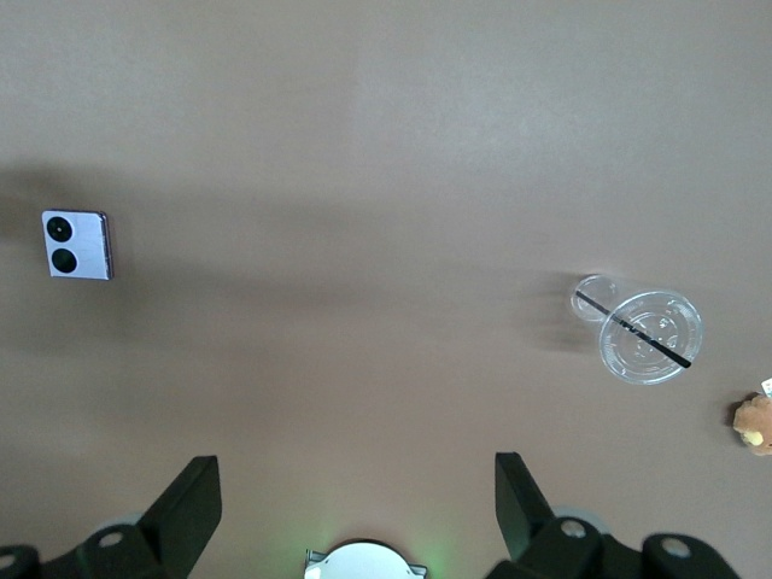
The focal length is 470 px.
Input: What is the distance that the fingertips are from the black straw? Answer in meters. Tell me briefly.
Output: 0.406 m.
